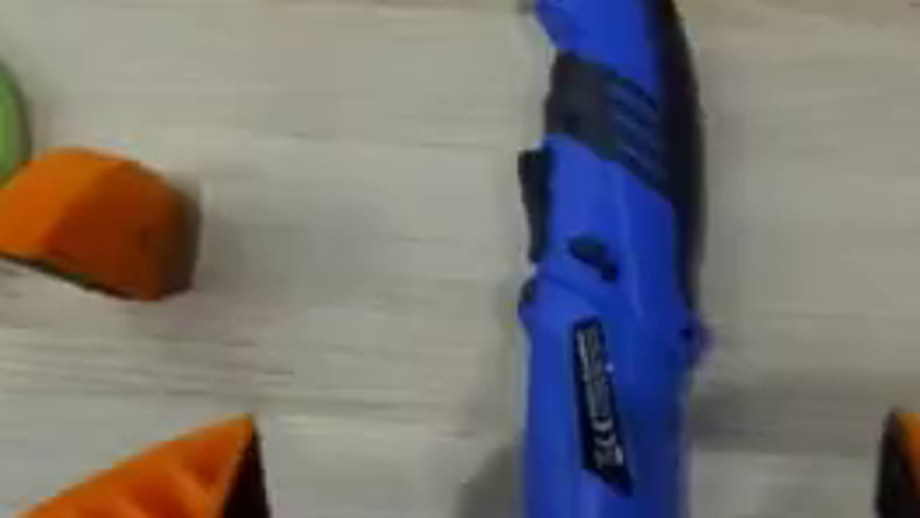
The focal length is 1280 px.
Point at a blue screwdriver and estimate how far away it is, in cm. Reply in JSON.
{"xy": [613, 169], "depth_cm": 37.8}
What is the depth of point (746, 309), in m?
0.411
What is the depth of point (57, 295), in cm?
42.2
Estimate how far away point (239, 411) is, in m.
0.417
